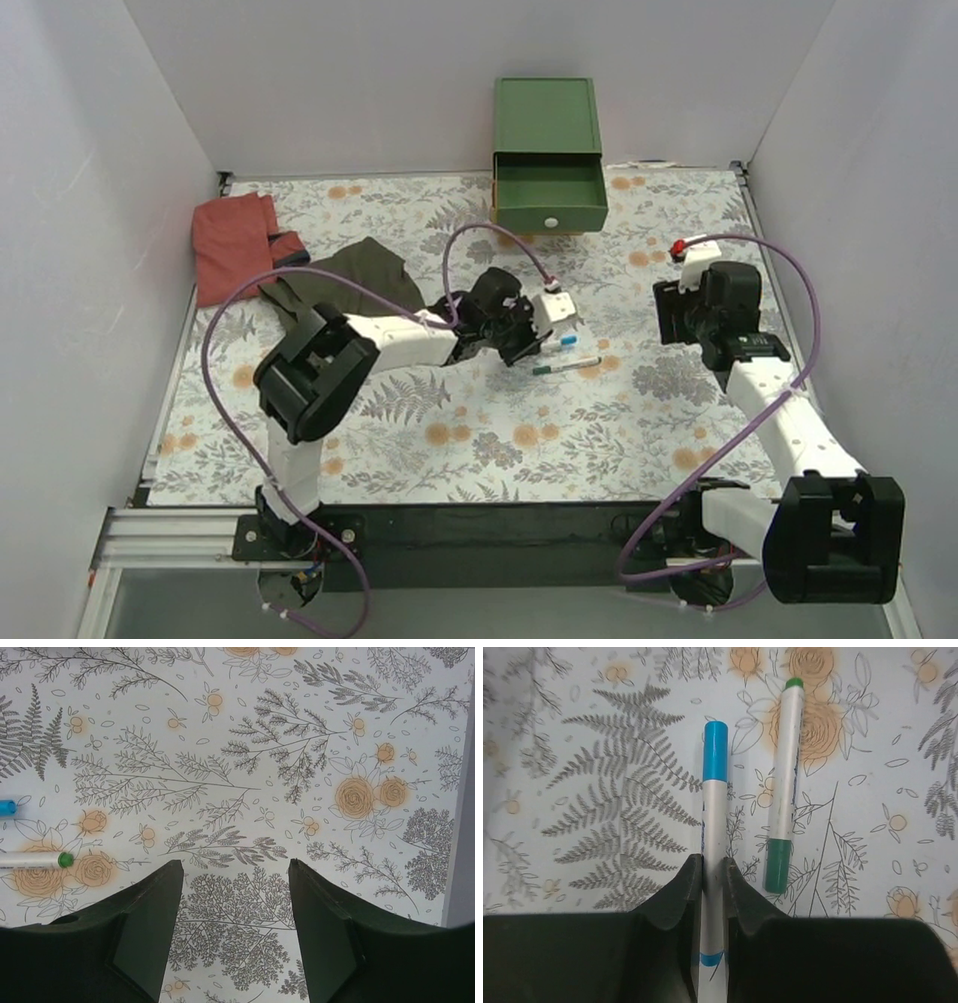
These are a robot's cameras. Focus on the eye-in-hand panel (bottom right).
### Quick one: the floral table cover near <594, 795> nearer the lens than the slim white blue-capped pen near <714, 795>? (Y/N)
N

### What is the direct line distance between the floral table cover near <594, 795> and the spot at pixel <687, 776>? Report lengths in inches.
2.3 in

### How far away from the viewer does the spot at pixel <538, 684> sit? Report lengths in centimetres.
18.6 cm

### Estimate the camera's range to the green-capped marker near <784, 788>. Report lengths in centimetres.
16.1 cm

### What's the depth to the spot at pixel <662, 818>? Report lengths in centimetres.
17.7 cm

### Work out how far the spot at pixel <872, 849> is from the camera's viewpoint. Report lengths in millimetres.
167 mm

